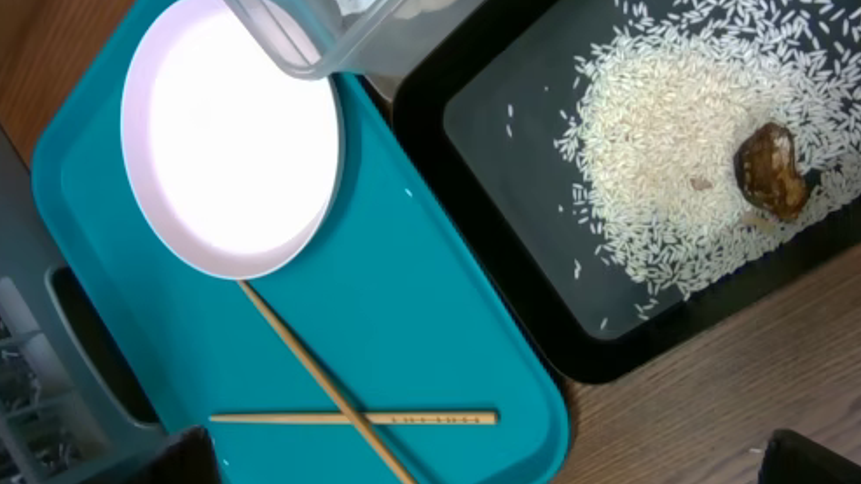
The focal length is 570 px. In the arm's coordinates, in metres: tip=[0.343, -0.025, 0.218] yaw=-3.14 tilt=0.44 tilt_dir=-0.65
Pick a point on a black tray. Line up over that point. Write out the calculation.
Black tray: pixel (592, 359)
Going straight down, the gripper lands at: (635, 252)
Error right in the image ≈ -0.018 m
Error up in the image ≈ -0.059 m
Image right, in the arm's axes = (cos(yaw), sin(yaw)) = (cos(-3.14), sin(-3.14)) = (-1.000, -0.002)
Image up, in the arm's axes = (-sin(yaw), cos(yaw)) = (0.002, -1.000)
Move = error right × image right + error up × image up = -0.018 × (-1.000, -0.002) + (-0.059) × (0.002, -1.000) = (0.018, 0.059) m
Target = tip + move = (0.343, -0.025) + (0.018, 0.059) = (0.361, 0.034) m
Distance to move = √(0.018² + 0.059²) = 0.062 m
Lined up before the move (within 0.02 m)? 0.062 ≥ 0.02, so no
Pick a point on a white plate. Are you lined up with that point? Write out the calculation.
White plate: pixel (233, 147)
Going straight down, the gripper lands at: (635, 252)
Error right in the image ≈ -0.271 m
Error up in the image ≈ 0.054 m
Image right, in the arm's axes = (cos(yaw), sin(yaw)) = (cos(-3.14), sin(-3.14)) = (-1.000, -0.002)
Image up, in the arm's axes = (-sin(yaw), cos(yaw)) = (0.002, -1.000)
Move = error right × image right + error up × image up = -0.271 × (-1.000, -0.002) + 0.054 × (0.002, -1.000) = (0.271, -0.053) m
Target = tip + move = (0.343, -0.025) + (0.271, -0.053) = (0.614, -0.078) m
Distance to move = √(0.271² + (-0.053)²) = 0.276 m
Lined up (within 0.02 m)? 0.276 ≥ 0.02, so no
